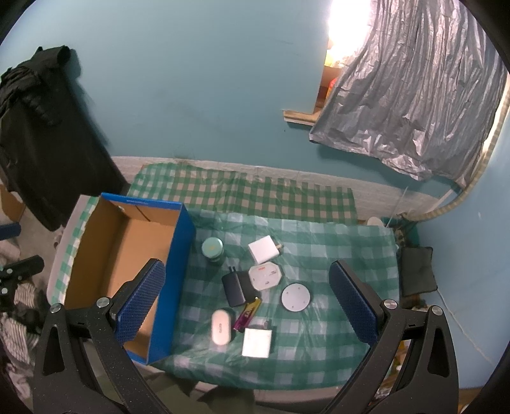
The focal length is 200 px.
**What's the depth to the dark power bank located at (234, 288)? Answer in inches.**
13.3

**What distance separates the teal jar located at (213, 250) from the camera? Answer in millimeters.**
359

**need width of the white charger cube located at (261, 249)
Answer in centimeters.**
5.4

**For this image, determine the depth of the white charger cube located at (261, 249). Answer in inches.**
15.6

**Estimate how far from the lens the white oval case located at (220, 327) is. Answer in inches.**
12.3

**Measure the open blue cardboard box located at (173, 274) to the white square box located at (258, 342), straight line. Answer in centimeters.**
20.0

